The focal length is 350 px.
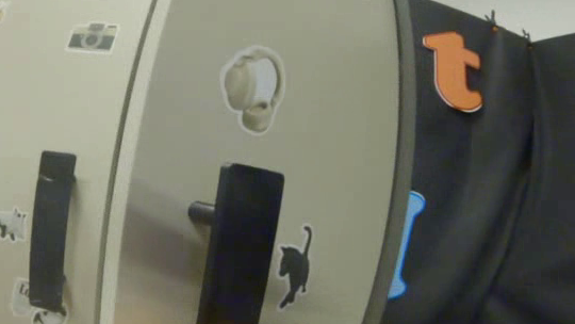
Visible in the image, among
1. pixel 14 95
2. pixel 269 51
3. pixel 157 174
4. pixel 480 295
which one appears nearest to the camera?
pixel 157 174

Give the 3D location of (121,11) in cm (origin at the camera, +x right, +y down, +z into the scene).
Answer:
(-15.1, -17.5, 27.8)

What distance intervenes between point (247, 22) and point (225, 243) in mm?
139

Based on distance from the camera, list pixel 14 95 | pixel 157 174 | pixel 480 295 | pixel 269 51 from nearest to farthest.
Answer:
1. pixel 157 174
2. pixel 269 51
3. pixel 14 95
4. pixel 480 295

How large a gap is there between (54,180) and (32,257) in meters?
0.07

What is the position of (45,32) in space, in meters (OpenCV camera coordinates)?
(-0.228, -0.158, 0.254)

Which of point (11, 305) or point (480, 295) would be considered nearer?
point (11, 305)

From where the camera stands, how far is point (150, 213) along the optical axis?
5.27 inches

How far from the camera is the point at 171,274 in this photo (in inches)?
5.30

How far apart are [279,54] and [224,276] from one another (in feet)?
0.47

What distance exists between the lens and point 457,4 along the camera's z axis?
3.719ft

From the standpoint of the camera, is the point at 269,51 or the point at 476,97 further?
the point at 476,97

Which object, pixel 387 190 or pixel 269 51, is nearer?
pixel 269 51

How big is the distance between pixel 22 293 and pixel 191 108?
0.27 meters

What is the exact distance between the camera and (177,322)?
5.19 inches

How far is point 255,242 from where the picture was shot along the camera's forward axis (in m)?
0.11

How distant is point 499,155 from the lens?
0.81 m

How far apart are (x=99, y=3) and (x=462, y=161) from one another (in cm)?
84.8

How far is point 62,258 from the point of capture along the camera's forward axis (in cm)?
21.3

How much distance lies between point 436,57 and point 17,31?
0.93 metres

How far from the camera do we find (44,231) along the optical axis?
21.0 cm

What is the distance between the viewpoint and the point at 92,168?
0.26m

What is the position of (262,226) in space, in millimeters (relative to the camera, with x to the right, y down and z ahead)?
(-8, 25, 113)
